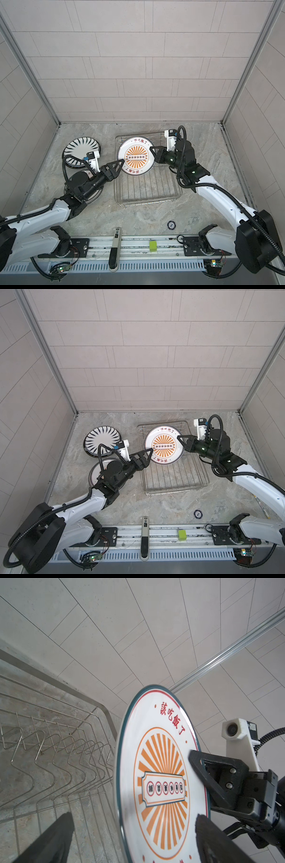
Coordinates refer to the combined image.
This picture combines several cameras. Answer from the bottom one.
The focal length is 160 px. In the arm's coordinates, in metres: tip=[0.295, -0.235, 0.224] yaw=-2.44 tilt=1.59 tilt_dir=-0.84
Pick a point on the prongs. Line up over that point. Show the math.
Prongs: pixel (39, 752)
Spot straight below the gripper: (126, 822)
Error right in the picture ≈ -0.043 m
Error up in the picture ≈ 0.196 m
Picture right, in the arm's axes = (cos(yaw), sin(yaw)) = (cos(-2.44), sin(-2.44)) = (-0.764, -0.645)
Picture up, in the arm's axes = (-sin(yaw), cos(yaw)) = (0.645, -0.764)
Move = error right × picture right + error up × picture up = -0.043 × (-0.764, -0.645) + 0.196 × (0.645, -0.764) = (0.159, -0.122) m
Target = tip + move = (0.295, -0.235) + (0.159, -0.122) = (0.454, -0.357) m
Distance to move = √(0.159² + (-0.122)²) = 0.200 m
Lined up already (within 0.02 m)? 0.200 ≥ 0.02, so no
